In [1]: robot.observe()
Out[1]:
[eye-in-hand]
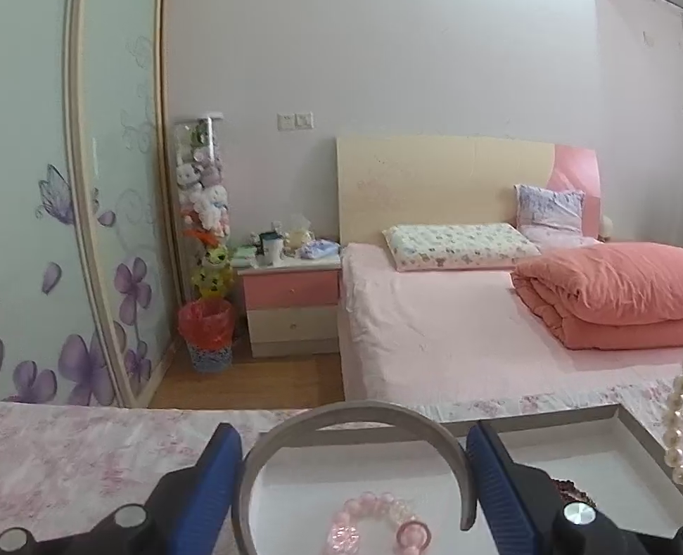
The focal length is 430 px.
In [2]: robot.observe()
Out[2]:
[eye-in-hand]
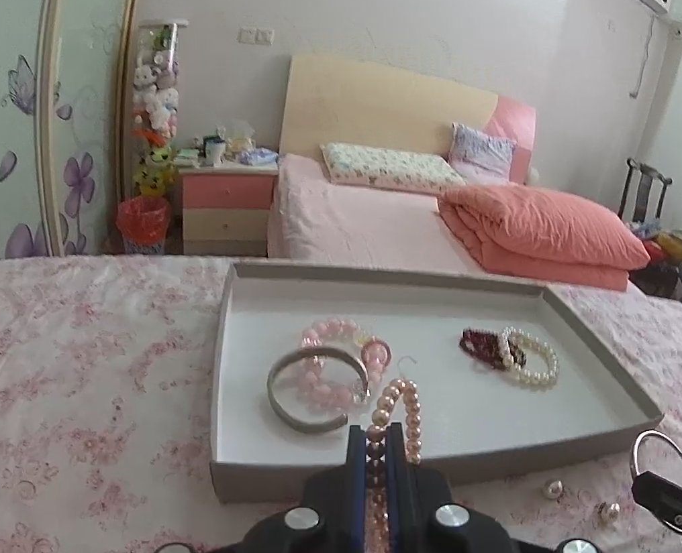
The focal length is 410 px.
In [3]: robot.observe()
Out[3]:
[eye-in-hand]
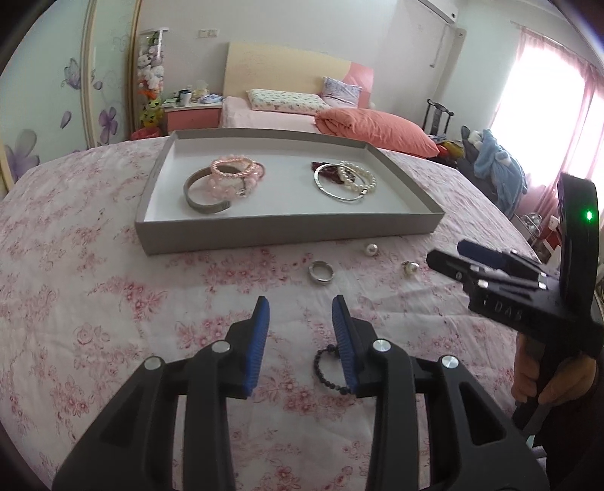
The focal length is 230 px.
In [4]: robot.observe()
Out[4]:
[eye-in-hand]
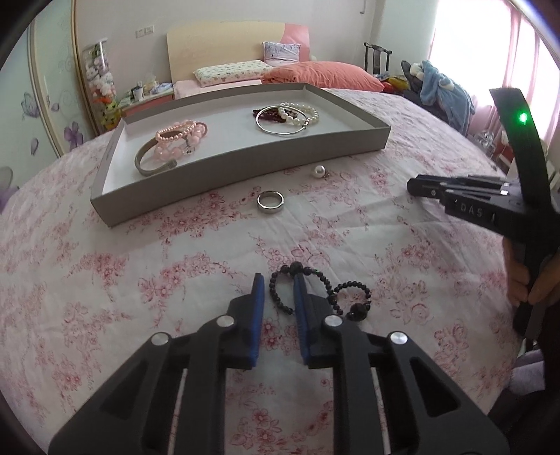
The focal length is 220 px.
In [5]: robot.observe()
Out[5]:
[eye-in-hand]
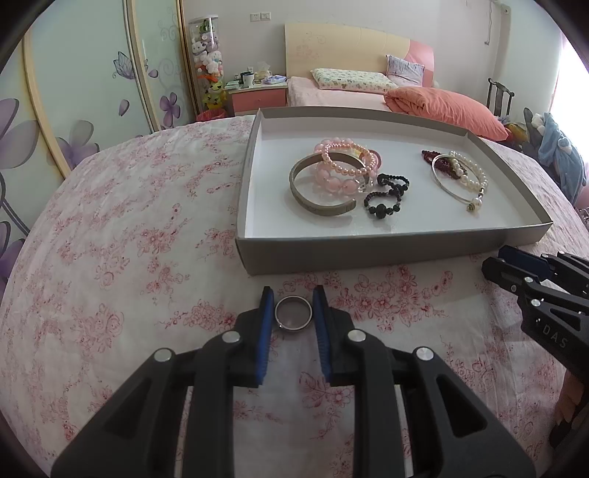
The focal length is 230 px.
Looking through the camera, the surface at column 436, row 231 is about 0.11 m away.
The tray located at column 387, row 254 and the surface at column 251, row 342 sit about 0.09 m from each other.
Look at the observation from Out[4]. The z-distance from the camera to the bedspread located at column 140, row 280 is 0.12 m.
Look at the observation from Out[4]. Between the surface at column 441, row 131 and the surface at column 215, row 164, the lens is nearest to the surface at column 215, row 164.
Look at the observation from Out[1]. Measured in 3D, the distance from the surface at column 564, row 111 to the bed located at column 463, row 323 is 1.62 m.
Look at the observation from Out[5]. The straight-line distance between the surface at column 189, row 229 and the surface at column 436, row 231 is 0.17 m.
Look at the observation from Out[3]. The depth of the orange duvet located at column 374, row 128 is 1.11 m.
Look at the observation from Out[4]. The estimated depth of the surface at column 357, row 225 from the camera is 0.16 m.
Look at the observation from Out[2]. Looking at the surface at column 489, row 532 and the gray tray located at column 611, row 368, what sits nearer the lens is the surface at column 489, row 532.
